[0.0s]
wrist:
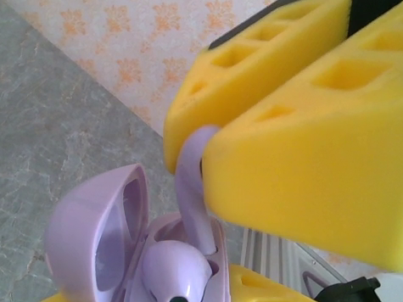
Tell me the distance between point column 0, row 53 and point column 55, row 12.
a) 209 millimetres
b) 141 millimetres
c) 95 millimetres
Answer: a
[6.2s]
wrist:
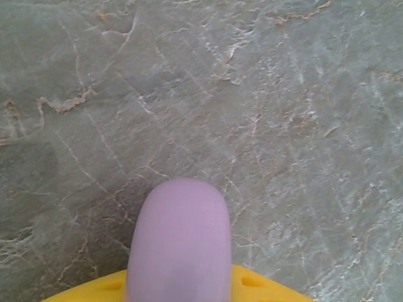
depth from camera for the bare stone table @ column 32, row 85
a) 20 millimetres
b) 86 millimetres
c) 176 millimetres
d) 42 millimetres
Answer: b
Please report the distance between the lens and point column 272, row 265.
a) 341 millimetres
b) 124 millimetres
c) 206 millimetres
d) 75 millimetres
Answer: b
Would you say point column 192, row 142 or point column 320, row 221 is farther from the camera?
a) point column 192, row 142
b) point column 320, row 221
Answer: b
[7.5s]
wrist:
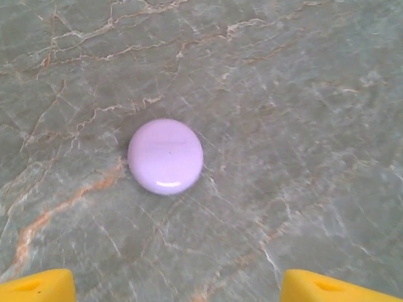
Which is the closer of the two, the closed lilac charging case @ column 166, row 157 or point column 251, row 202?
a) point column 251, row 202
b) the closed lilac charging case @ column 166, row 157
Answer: b
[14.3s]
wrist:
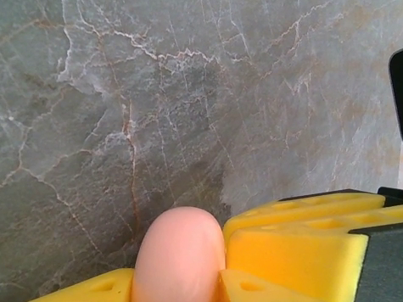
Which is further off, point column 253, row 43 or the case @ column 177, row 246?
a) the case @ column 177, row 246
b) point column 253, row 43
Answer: b
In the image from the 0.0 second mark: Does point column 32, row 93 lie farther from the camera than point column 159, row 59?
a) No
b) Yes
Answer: a
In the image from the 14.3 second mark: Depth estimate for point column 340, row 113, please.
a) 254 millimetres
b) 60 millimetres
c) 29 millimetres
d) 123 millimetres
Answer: a
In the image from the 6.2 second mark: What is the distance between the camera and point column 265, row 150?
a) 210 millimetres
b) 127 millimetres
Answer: b
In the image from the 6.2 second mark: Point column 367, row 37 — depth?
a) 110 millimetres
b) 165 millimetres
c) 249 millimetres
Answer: b
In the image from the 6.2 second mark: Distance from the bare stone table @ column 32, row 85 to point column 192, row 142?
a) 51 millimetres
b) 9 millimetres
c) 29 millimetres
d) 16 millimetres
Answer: a
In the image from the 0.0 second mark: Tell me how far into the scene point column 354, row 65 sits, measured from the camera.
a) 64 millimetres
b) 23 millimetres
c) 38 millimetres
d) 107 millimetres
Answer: a
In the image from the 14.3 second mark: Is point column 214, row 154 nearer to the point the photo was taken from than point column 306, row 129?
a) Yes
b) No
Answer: a
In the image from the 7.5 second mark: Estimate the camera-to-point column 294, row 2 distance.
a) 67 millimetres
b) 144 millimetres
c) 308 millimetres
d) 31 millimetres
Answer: c
